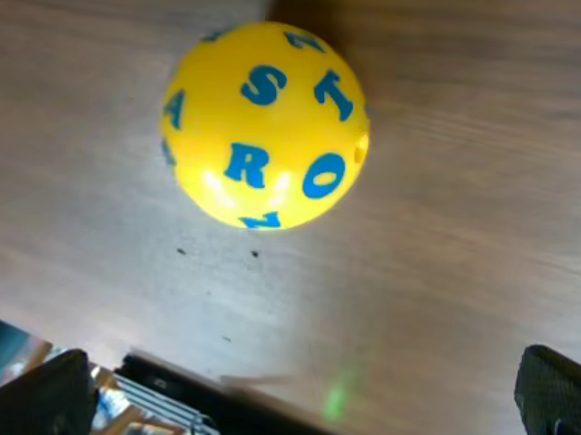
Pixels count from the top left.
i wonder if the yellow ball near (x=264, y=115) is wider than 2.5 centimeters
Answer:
yes
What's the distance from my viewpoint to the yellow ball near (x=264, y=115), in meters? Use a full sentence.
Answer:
The distance from the camera to the yellow ball near (x=264, y=115) is 0.115 meters.
